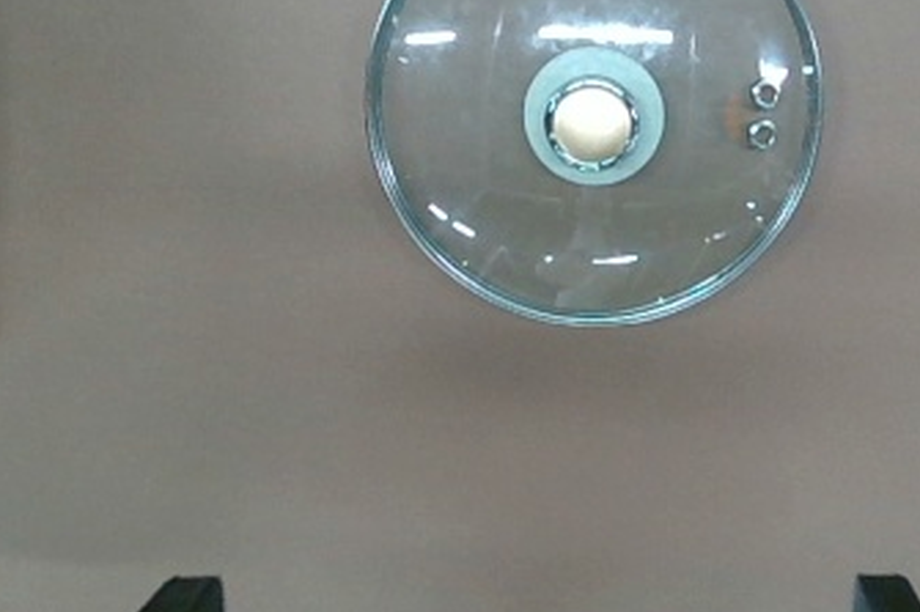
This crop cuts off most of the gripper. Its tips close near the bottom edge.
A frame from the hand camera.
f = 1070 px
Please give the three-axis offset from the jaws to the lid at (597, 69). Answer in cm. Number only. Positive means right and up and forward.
0.3, 9.3, 37.0

